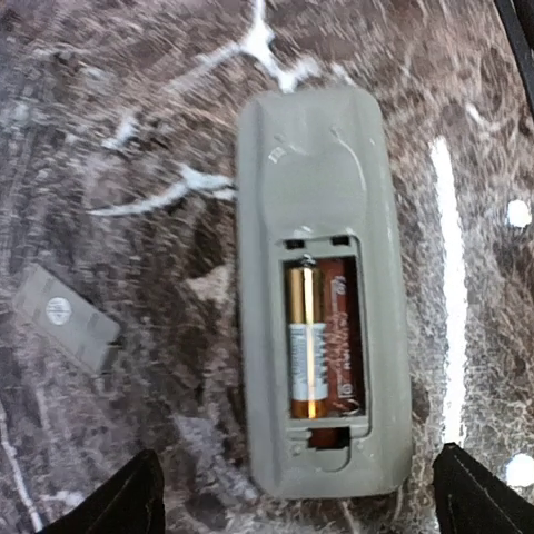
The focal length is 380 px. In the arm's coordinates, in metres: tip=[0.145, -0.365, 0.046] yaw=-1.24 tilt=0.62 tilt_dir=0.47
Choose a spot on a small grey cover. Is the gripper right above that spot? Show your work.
Small grey cover: at (59, 312)
Spot straight below the gripper: (302, 463)
Gap right in the picture: about -0.099 m
Gap up in the picture: about 0.045 m
Picture right, in the arm's axes = (cos(yaw), sin(yaw)) = (cos(-1.24), sin(-1.24)) = (0.325, -0.946)
Picture up, in the arm's axes = (-sin(yaw), cos(yaw)) = (0.946, 0.325)
Move = gap right * picture right + gap up * picture up = -0.099 * (0.325, -0.946) + 0.045 * (0.946, 0.325) = (0.010, 0.108) m
Target = tip + move = (0.145, -0.365) + (0.010, 0.108) = (0.155, -0.257) m
Distance to move = sqrt(0.010^2 + 0.108^2) = 0.108 m
Lined up (within 0.02 m)? 0.108 >= 0.02, so no
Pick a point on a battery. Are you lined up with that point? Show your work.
Battery: at (304, 278)
Spot straight below the gripper: (302, 463)
Gap right in the picture: about 0.002 m
Gap up in the picture: about 0.052 m
Picture right, in the arm's axes = (cos(yaw), sin(yaw)) = (cos(-1.24), sin(-1.24)) = (0.325, -0.946)
Picture up, in the arm's axes = (-sin(yaw), cos(yaw)) = (0.946, 0.325)
Move = gap right * picture right + gap up * picture up = 0.002 * (0.325, -0.946) + 0.052 * (0.946, 0.325) = (0.050, 0.015) m
Target = tip + move = (0.145, -0.365) + (0.050, 0.015) = (0.195, -0.350) m
Distance to move = sqrt(0.050^2 + 0.015^2) = 0.052 m
Lined up (within 0.02 m)? 0.052 >= 0.02, so no
